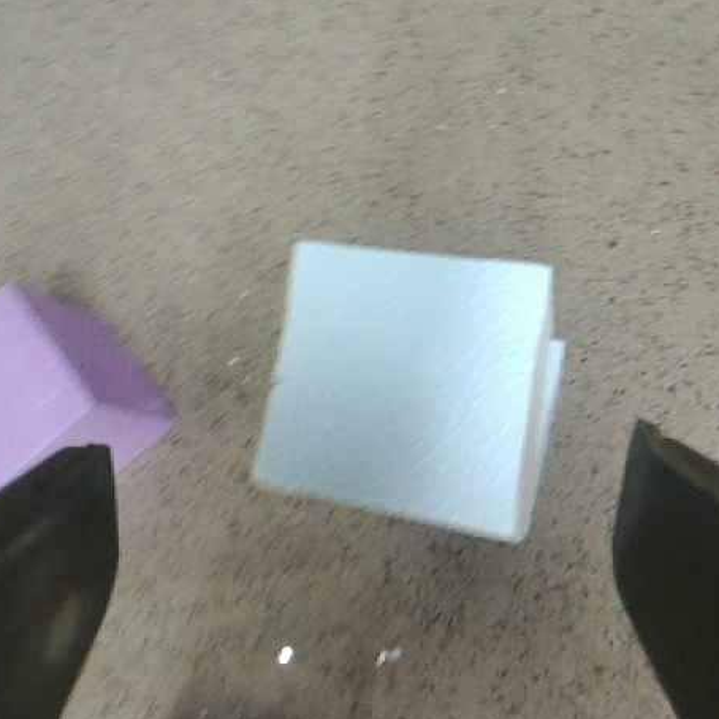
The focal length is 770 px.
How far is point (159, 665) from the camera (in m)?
0.29
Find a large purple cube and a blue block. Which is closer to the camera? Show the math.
Large purple cube: at (30, 379), depth ≈ 26.4 cm
Blue block: at (417, 382), depth ≈ 17.0 cm
Comparison: 17.0 < 26.4
Closer: blue block
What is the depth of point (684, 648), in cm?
8.9
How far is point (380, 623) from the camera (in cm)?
27.7
